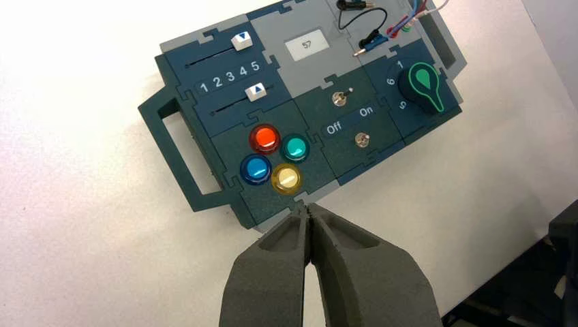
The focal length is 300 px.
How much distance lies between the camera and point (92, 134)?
35.4 cm

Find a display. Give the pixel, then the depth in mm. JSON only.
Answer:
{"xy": [307, 44], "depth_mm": 342}

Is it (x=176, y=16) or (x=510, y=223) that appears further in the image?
(x=510, y=223)

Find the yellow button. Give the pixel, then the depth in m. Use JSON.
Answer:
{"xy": [286, 178], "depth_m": 0.304}

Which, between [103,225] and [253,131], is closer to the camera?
[253,131]

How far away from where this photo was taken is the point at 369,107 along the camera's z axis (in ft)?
1.147

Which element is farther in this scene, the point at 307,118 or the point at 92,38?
the point at 92,38

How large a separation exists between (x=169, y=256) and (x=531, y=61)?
695 mm

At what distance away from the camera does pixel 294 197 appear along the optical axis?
0.312 metres

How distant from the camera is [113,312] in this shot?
0.334m

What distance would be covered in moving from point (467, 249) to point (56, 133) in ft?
1.933

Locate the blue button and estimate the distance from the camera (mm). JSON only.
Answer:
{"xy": [257, 169], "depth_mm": 298}

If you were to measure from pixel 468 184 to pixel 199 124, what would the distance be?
425 millimetres

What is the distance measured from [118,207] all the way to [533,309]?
0.621 meters

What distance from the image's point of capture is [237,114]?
31.0 centimetres

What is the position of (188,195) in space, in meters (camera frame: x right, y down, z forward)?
(-0.097, 0.031, 0.288)

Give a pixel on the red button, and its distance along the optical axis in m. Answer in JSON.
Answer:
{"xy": [264, 138], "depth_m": 0.305}

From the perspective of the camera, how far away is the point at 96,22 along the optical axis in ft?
1.222

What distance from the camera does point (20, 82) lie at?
13.55 inches

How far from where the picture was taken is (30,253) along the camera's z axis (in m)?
0.324

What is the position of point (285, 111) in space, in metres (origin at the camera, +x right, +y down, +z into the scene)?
(-0.003, -0.058, 0.324)
